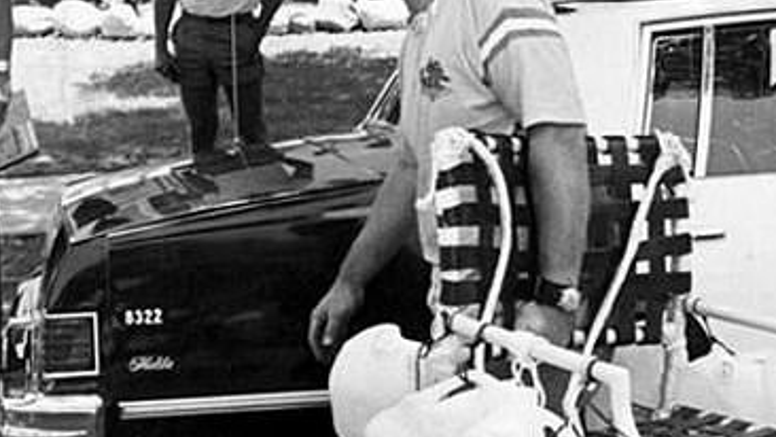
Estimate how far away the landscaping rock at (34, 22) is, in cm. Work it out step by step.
Endpoints: (13, 20), (56, 20)
Physical size ≈ 34.3 cm
Apparent size = 56 - 13 = 43 px
Focal length ≈ 2160 px
Distance = focal length × physical size / apparent size = 2160 × 34.3 / 43 = 1723.0 cm
